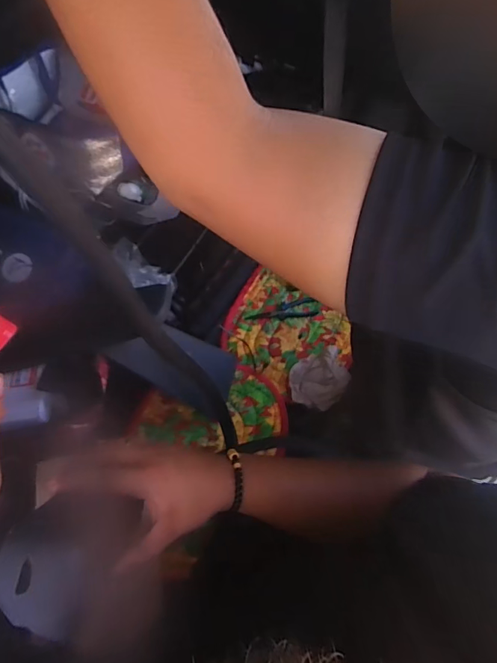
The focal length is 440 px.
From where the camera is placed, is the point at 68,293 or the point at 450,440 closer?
the point at 450,440

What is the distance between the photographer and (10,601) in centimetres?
26.6

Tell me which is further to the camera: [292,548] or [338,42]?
[338,42]

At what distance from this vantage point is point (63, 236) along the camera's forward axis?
956 millimetres

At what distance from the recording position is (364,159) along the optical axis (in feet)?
0.827

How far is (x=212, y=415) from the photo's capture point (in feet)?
3.259

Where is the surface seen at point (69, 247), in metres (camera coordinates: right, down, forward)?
(-0.389, -0.182, 0.957)

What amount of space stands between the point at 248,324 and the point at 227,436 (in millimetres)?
321

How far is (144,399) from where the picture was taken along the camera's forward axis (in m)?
1.050

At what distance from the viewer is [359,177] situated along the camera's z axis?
0.249 meters

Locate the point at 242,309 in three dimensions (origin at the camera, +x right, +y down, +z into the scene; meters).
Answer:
(-0.016, -0.060, 1.200)

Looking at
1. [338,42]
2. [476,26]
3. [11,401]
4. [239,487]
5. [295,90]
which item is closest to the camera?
[239,487]

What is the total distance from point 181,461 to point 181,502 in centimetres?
3.7

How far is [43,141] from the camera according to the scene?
36.78 inches

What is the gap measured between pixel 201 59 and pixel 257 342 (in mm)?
922

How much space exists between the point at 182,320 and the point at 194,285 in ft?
0.334

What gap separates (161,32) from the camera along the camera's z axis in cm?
21.6

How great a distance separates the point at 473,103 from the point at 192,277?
2.173 feet

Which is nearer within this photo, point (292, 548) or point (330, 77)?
point (292, 548)

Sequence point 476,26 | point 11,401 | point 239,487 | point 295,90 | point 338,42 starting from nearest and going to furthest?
point 239,487 → point 476,26 → point 11,401 → point 338,42 → point 295,90

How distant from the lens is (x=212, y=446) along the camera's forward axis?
101.0 centimetres

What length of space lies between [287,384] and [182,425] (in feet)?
0.885

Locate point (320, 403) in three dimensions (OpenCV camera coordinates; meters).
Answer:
(0.168, 0.170, 1.030)
